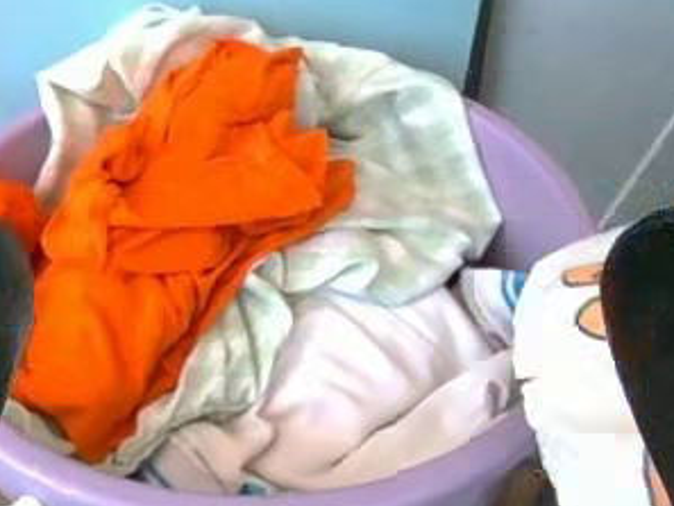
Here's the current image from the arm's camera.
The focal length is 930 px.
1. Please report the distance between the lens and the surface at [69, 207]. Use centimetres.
39.9 cm
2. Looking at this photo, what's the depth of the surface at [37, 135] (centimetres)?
49.9 cm
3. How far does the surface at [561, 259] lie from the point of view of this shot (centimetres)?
34.9 cm
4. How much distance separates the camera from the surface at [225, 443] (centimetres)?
39.7 cm
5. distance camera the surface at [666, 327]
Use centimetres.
9.2 cm
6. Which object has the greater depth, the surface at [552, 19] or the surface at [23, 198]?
the surface at [552, 19]
